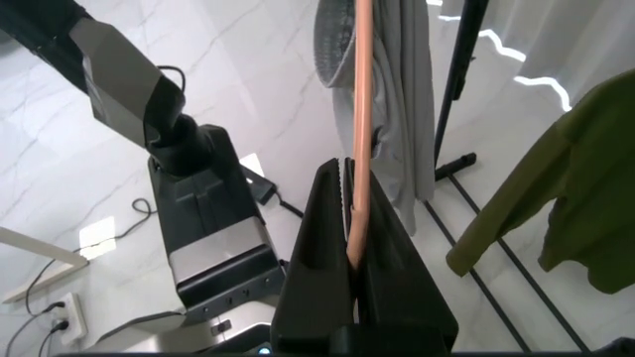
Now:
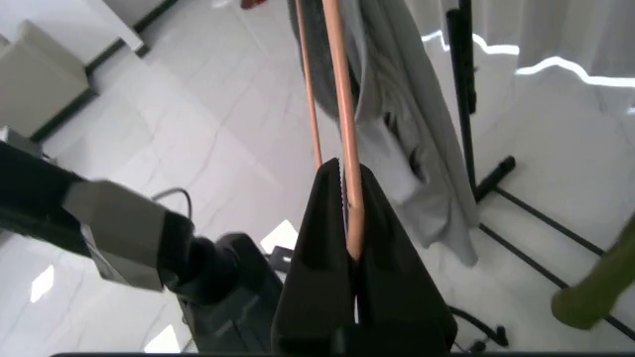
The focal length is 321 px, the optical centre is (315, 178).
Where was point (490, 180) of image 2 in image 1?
[449, 168]
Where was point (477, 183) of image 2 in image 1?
[437, 166]
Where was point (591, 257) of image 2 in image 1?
[502, 253]
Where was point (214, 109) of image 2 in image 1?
[218, 15]
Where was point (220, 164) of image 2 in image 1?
[209, 72]
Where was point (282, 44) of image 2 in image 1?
out of view
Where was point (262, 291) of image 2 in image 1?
[227, 178]
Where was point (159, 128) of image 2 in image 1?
[154, 14]
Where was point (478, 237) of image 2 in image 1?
[420, 211]
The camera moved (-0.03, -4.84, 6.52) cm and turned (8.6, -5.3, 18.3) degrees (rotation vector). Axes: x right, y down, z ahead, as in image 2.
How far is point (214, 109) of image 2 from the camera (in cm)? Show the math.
Match in image 1: (218, 15)
Lens distortion: small
Corrected for the turn = (218, 15) rotated by (-8.6, 5.3, -18.3) degrees = (219, 105)
Shift in x = 219 - 214 = 5 px, too small to triangulate
Depth ≈ 214.5 cm
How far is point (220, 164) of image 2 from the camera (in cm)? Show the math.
Match in image 1: (209, 72)
Lens distortion: small
Corrected for the turn = (209, 72) rotated by (-8.6, 5.3, -18.3) degrees = (224, 156)
Shift in y = 156 - 164 = -8 px, too small to triangulate
Depth ≈ 181.9 cm
